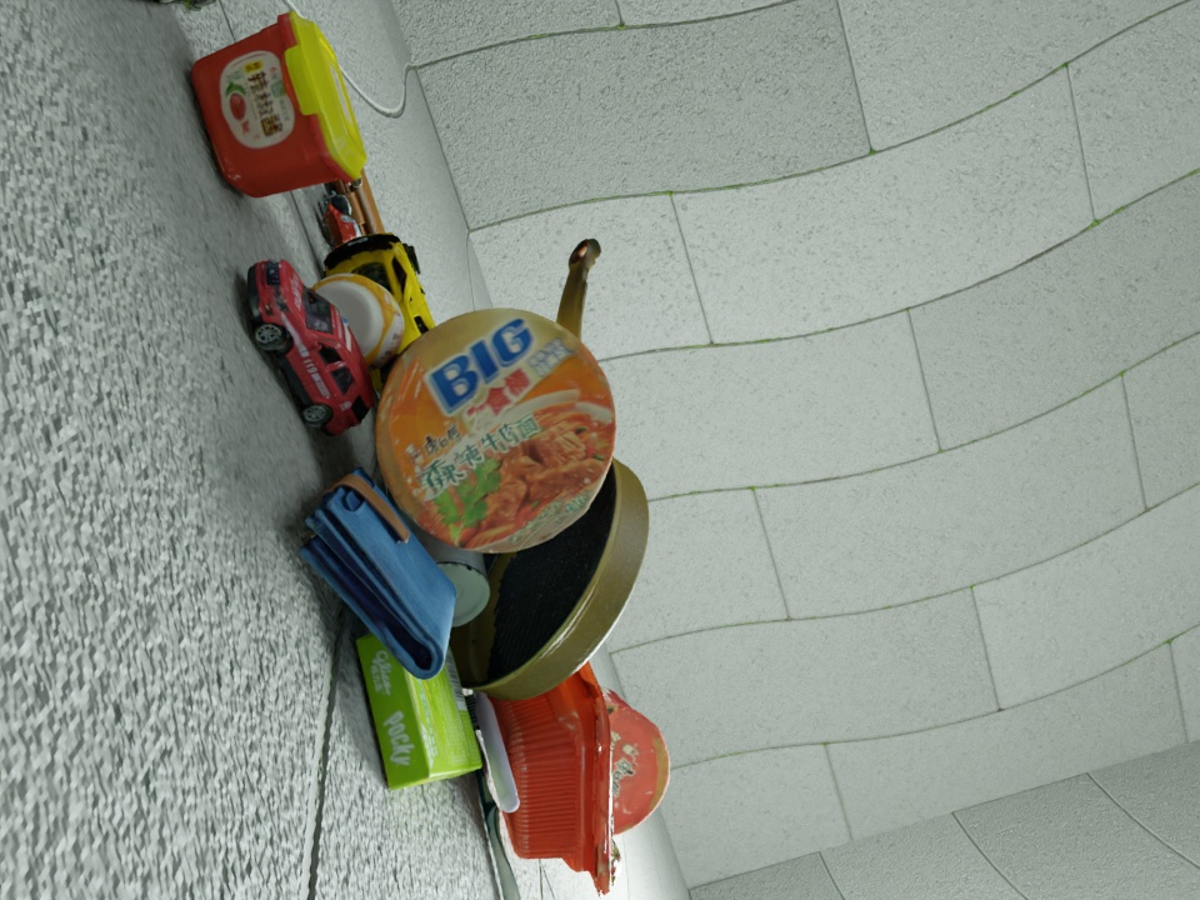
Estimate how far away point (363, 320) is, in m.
0.735
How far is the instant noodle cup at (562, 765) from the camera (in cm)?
85.7
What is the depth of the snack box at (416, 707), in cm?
69.3
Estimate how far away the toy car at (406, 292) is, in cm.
89.7
